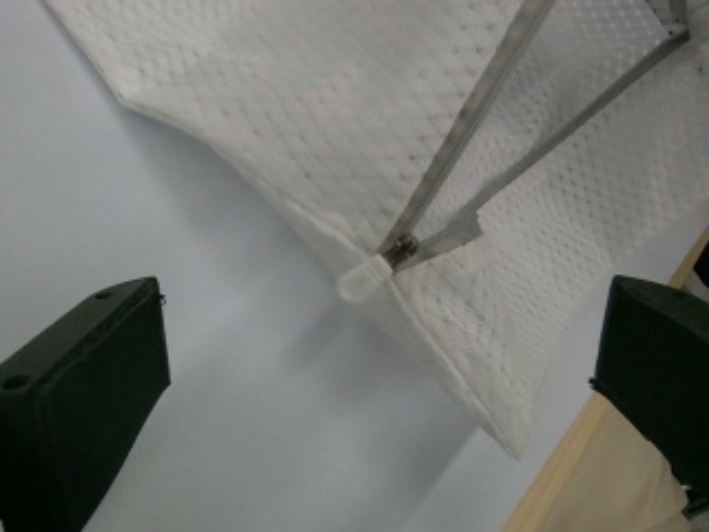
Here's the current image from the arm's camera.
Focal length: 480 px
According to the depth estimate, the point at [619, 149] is 0.252 m from the camera.
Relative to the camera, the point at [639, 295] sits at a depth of 0.084 m.
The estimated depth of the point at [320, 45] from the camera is 0.169 m.
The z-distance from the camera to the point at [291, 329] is 0.184 m.
